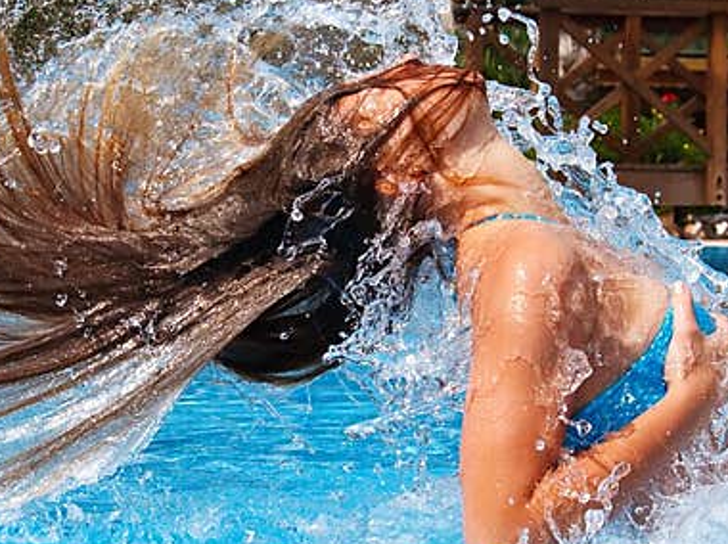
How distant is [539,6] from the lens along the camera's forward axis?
15.8 m

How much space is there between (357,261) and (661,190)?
1321cm

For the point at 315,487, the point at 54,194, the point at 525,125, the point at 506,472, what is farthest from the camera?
the point at 315,487

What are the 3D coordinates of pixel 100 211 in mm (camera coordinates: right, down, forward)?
(-613, -140, 4000)

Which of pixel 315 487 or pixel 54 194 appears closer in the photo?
pixel 54 194

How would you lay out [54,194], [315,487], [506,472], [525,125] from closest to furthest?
[506,472] < [54,194] < [525,125] < [315,487]

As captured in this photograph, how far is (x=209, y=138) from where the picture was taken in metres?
4.21

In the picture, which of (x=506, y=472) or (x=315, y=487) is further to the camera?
(x=315, y=487)

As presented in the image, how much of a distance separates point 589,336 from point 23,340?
1.43 metres

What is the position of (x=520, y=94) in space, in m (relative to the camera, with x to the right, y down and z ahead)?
(0.42, -0.48, 4.67)

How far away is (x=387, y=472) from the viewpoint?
6.19 metres

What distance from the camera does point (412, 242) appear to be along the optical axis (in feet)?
11.9

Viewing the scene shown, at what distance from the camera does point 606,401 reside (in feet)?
11.8

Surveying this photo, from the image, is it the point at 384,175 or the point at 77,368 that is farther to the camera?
the point at 77,368

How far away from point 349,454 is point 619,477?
127 inches

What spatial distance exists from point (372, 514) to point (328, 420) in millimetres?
2490

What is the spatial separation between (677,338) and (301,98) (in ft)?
4.58

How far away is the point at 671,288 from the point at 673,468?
0.38 m

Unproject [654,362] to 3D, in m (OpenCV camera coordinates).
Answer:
(0.60, 0.19, 3.59)

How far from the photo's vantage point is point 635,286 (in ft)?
11.9

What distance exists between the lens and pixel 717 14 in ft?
53.2

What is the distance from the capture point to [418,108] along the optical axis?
341 cm

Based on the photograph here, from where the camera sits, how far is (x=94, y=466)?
4.30 metres
